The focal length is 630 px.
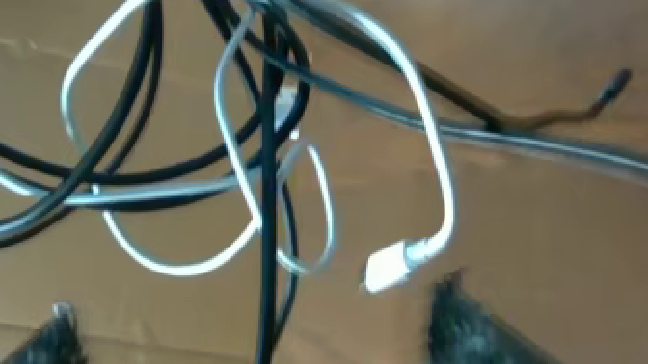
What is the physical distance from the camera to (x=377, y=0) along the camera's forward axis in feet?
2.52

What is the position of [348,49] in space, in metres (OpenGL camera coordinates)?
(0.030, 0.177, -0.831)

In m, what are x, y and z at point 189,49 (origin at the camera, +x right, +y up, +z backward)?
(-0.200, 0.198, -0.902)

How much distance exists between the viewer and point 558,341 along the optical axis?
1.332 ft

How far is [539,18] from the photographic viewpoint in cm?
47.3

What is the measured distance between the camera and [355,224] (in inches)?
28.15

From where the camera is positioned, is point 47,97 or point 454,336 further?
point 47,97

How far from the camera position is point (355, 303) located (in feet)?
2.21

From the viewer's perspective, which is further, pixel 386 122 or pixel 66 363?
pixel 386 122

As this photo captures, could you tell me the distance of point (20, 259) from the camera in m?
0.81

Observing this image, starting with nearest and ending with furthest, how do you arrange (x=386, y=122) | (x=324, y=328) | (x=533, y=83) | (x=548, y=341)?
(x=548, y=341) < (x=533, y=83) < (x=386, y=122) < (x=324, y=328)

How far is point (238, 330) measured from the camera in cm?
91.6

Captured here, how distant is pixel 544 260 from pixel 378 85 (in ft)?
1.11

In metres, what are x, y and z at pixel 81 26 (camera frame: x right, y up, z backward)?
(-0.347, 0.223, -0.846)

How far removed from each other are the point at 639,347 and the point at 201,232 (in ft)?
2.12

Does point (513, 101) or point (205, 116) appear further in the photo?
point (205, 116)

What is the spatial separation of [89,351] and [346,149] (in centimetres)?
44.4

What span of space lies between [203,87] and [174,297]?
307 millimetres

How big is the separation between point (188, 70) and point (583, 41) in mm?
603

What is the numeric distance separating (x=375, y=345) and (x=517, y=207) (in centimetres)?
22.8

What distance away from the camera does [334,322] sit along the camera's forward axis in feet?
2.36

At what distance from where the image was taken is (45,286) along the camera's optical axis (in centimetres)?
81.8

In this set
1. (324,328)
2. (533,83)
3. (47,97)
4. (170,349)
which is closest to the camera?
(533,83)
